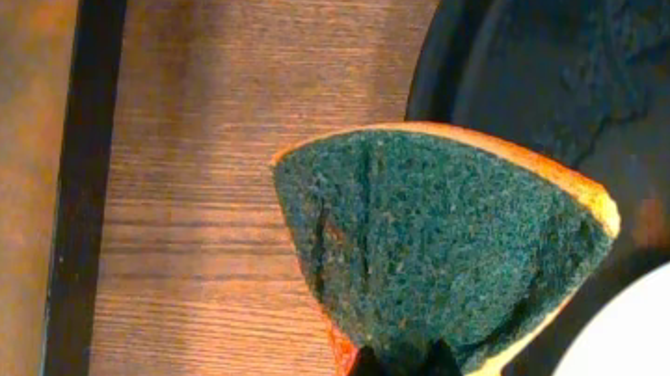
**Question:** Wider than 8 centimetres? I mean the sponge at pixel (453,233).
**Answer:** Nope.

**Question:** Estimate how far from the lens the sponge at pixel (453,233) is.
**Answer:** 9.1 centimetres.

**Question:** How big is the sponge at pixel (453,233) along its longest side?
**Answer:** 5.1 centimetres.

